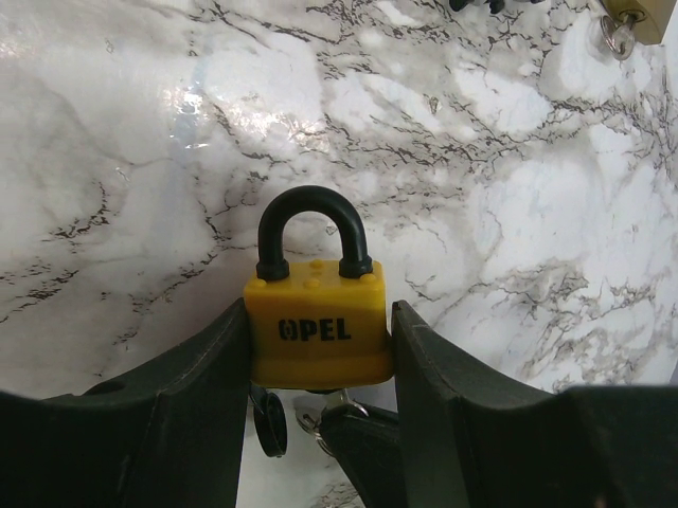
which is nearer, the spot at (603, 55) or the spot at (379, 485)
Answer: the spot at (379, 485)
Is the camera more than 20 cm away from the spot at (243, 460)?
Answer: no
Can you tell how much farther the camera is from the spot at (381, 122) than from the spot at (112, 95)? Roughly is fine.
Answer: 5 cm
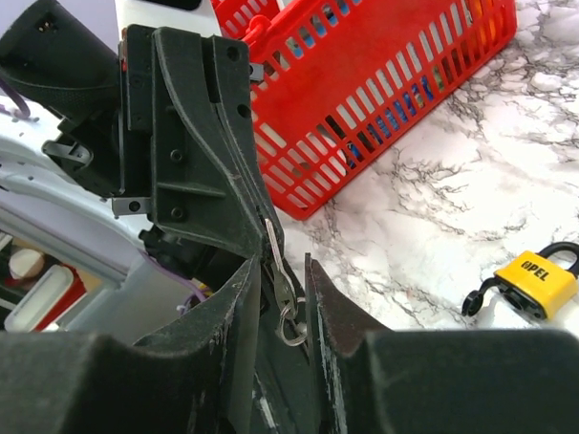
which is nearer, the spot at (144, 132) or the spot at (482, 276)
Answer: the spot at (144, 132)
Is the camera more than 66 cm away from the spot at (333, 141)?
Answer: no
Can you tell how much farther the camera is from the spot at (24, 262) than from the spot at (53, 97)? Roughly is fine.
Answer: 182 cm
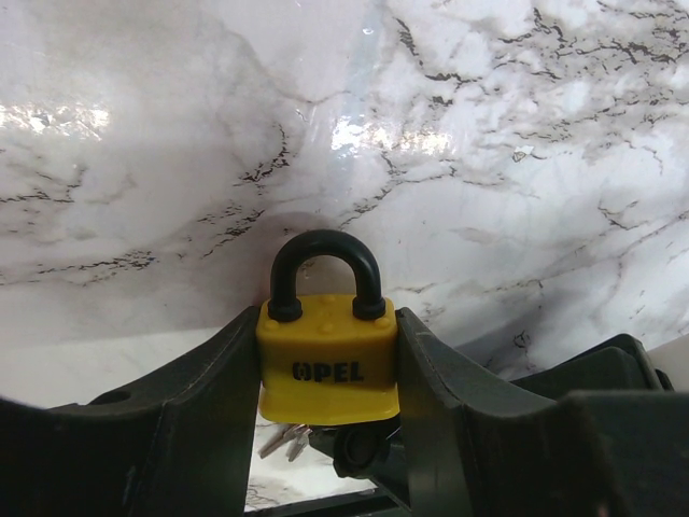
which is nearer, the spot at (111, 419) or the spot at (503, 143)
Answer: the spot at (111, 419)
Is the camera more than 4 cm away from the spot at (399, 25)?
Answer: yes
